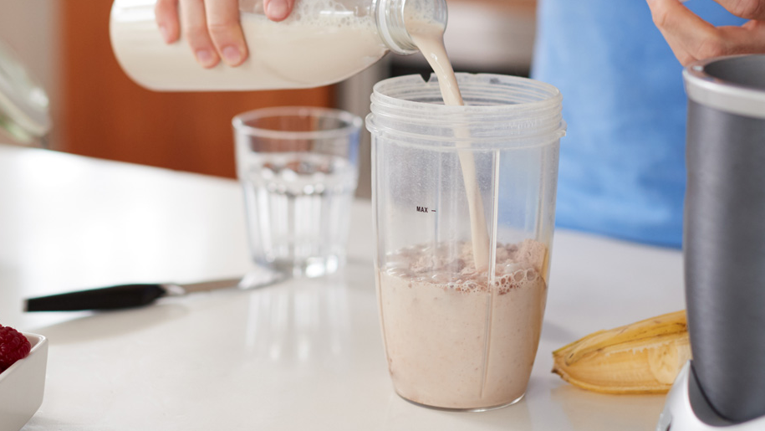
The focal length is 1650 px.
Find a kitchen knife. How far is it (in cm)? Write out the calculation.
Pixel: (140, 295)
Edges: (23, 308), (284, 276)
Size in pixels = sqrt((284 - 23)^2 + (308 - 276)^2) = 263 px
Actual size: about 15.3 cm
Depth = focal length * actual size / size in pixels = 1650 * 15.3 / 263 = 96.0 cm
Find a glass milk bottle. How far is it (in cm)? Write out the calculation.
Pixel: (290, 44)
Edges: (116, 50), (447, 11)
Size in pixels = sqrt((447 - 116)^2 + (50 - 11)^2) = 333 px
Actual size: about 18.7 cm
Depth = focal length * actual size / size in pixels = 1650 * 18.7 / 333 = 92.7 cm
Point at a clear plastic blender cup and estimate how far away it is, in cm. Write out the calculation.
Pixel: (443, 246)
Edges: (458, 408), (467, 74)
Size in pixels = sqrt((467 - 458)^2 + (408 - 74)^2) = 334 px
Actual size: about 16.7 cm
Depth = focal length * actual size / size in pixels = 1650 * 16.7 / 334 = 82.5 cm
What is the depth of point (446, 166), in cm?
82.1
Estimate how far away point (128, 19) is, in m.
0.981
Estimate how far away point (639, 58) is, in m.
1.213
